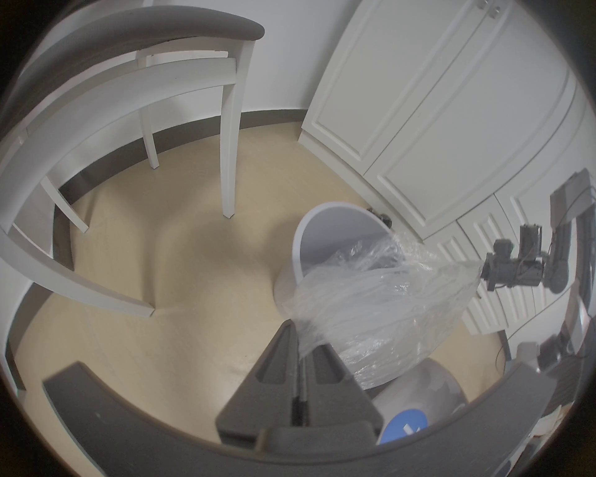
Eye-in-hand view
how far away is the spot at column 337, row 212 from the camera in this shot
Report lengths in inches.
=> The camera is 11.2 inches from the spot at column 337, row 212.
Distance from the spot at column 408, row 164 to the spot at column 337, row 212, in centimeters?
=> About 47.3 centimeters, straight-line.
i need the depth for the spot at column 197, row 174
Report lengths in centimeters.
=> Depth: 48.7 centimeters.
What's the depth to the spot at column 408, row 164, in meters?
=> The depth is 0.501 meters.
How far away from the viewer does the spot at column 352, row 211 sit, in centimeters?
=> 28.9 centimeters or so.
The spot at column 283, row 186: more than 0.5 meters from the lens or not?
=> Yes
